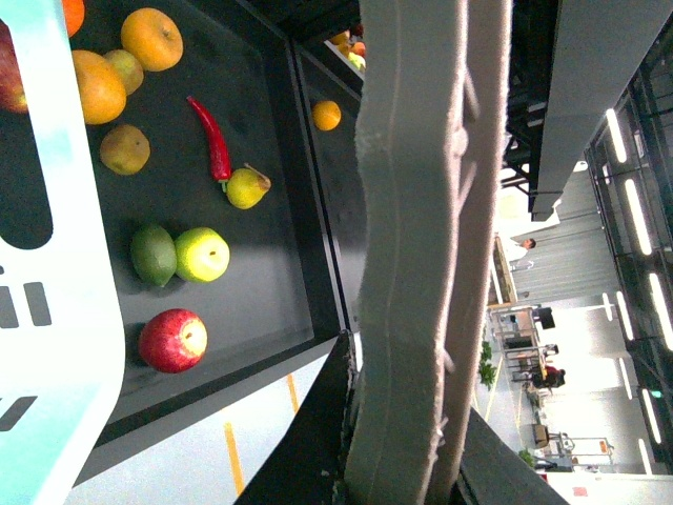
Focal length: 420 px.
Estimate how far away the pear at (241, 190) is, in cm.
73.8
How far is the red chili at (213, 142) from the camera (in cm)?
71.7
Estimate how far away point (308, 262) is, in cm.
91.9
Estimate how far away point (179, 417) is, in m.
0.489
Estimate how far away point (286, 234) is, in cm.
90.4
